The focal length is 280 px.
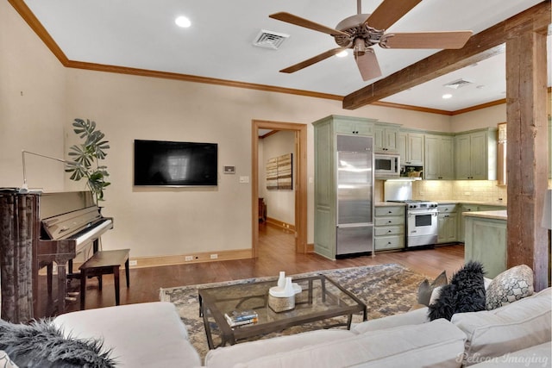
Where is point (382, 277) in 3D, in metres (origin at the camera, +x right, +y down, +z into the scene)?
(1.38, 1.20, 3.68)

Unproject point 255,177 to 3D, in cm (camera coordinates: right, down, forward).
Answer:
(-34, -12, 480)

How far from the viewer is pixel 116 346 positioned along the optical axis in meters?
1.36

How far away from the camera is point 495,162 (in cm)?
548

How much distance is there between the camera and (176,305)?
2.82 metres

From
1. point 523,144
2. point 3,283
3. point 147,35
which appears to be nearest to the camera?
point 3,283

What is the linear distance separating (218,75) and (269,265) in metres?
2.99

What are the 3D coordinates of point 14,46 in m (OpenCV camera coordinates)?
(-2.32, -1.22, 2.52)

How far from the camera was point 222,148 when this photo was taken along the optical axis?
4613mm

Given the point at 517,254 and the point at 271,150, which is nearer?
the point at 517,254

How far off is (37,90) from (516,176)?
186 inches

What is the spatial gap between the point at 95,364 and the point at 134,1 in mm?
2898

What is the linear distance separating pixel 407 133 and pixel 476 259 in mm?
3166

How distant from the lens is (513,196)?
8.34 ft

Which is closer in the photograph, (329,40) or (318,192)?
(329,40)

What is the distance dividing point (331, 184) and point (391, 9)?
3117 millimetres

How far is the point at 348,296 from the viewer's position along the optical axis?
7.20ft

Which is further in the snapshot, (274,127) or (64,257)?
(274,127)

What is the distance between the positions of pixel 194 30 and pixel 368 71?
1878 millimetres

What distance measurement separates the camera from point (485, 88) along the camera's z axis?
4.79 m

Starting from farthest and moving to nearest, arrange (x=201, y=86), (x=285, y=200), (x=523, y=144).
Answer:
(x=285, y=200) → (x=201, y=86) → (x=523, y=144)

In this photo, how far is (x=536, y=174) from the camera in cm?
240

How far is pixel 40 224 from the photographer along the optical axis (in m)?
2.20
